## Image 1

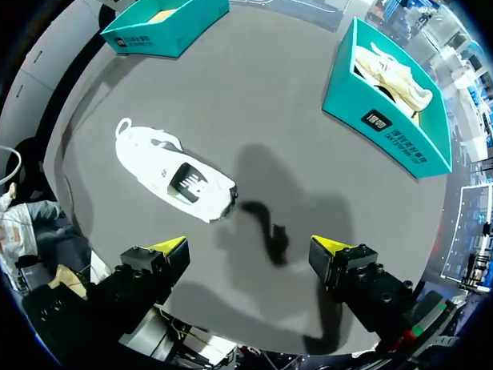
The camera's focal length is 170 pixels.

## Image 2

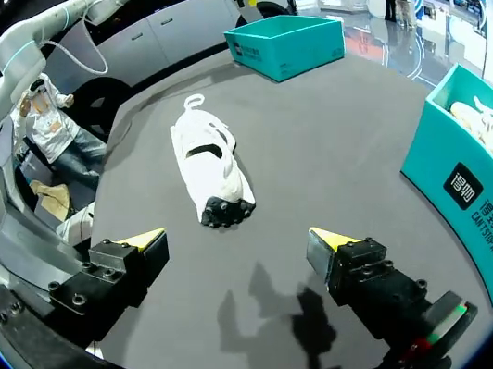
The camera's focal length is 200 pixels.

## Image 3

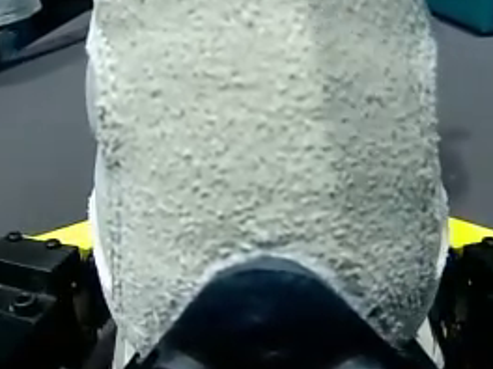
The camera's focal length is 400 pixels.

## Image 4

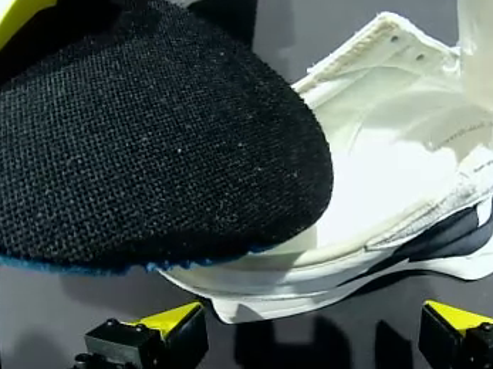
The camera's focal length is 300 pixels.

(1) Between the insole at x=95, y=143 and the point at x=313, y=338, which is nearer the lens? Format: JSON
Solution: {"estimate": "insole at x=95, y=143"}
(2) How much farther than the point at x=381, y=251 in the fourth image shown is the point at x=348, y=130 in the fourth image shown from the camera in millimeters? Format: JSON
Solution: {"estimate_mm": 59}
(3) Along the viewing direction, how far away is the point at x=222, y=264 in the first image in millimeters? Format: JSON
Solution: {"estimate_mm": 314}
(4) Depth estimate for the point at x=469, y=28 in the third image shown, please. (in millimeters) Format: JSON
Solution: {"estimate_mm": 377}
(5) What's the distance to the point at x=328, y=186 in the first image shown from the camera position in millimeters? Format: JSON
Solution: {"estimate_mm": 317}
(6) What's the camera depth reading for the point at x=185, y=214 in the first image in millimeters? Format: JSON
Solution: {"estimate_mm": 323}
